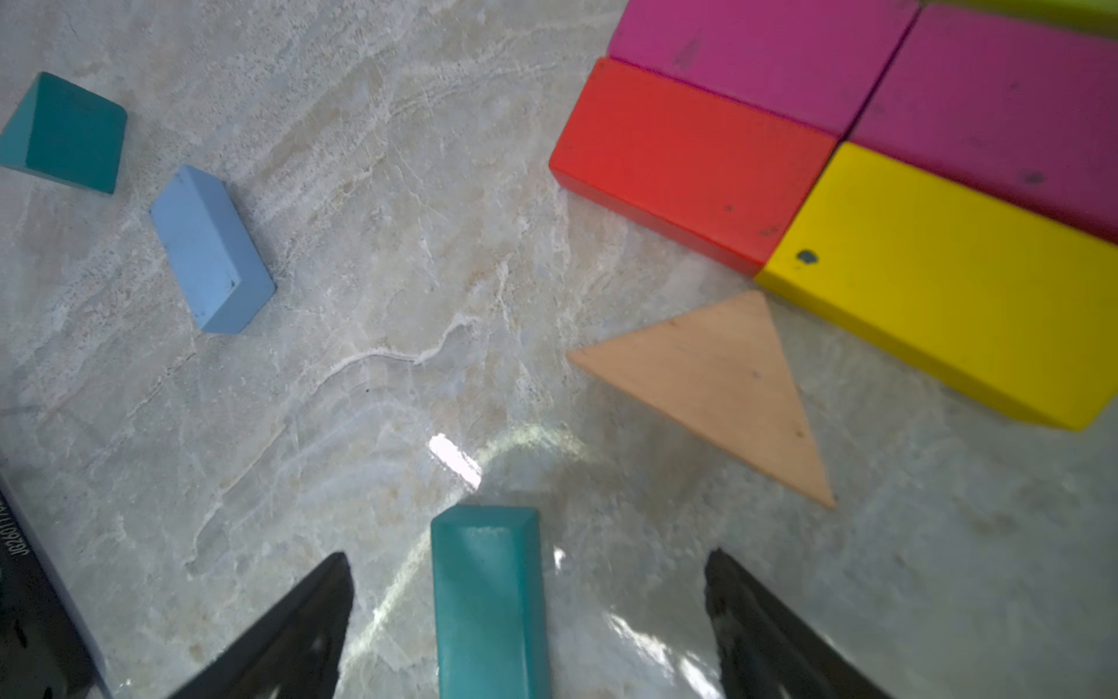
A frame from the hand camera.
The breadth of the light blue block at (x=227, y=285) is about 3.2 centimetres.
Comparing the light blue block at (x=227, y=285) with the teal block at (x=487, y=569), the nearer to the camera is the teal block.
